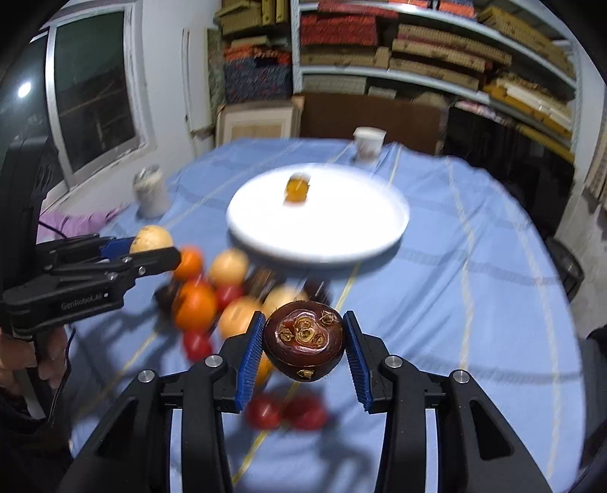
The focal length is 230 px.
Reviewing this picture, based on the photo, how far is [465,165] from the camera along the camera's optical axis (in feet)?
1.806

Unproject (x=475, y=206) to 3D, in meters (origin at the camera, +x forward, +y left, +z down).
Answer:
(0.386, -0.356, -0.109)

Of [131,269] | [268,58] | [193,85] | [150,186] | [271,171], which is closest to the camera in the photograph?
[131,269]

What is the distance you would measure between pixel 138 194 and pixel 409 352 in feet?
1.540

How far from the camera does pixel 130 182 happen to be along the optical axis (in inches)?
41.00

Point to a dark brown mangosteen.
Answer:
(304, 347)

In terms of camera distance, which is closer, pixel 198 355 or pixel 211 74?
pixel 198 355

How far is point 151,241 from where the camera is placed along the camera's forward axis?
149mm

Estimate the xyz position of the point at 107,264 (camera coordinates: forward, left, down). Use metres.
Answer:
(0.103, 0.118, 0.003)

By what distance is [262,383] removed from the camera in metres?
0.168

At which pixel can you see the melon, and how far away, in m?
(151, 239), 0.149 m

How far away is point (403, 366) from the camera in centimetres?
7.0

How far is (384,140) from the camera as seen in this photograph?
1182mm

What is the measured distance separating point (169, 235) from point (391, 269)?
241mm

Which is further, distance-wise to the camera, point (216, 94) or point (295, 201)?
point (216, 94)

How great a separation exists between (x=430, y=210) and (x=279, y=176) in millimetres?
281

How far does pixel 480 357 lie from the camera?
0.172 m

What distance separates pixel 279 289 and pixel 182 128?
5.163ft

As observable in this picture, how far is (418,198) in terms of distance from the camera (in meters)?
0.408
